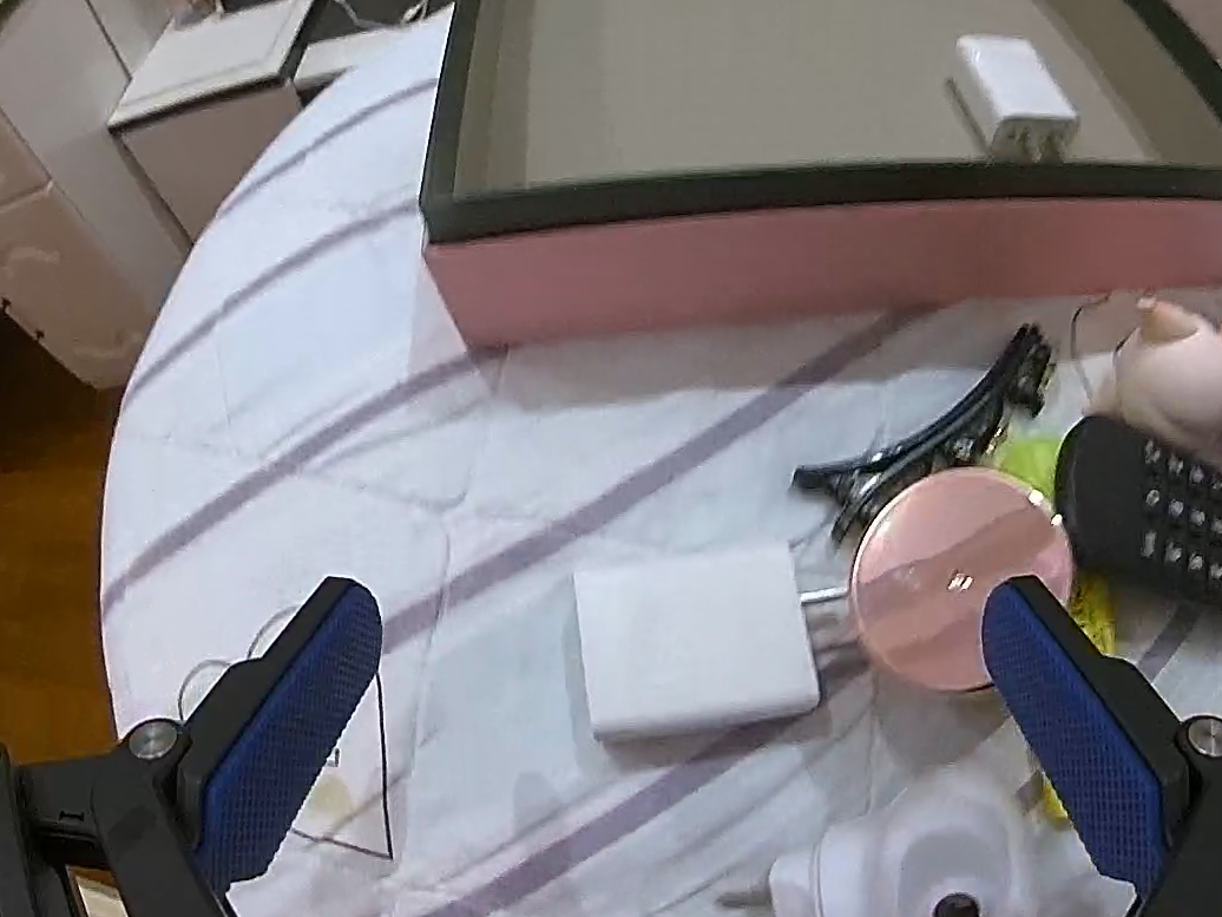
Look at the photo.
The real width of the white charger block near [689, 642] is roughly five centimetres.
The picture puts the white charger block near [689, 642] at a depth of fifteen centimetres.
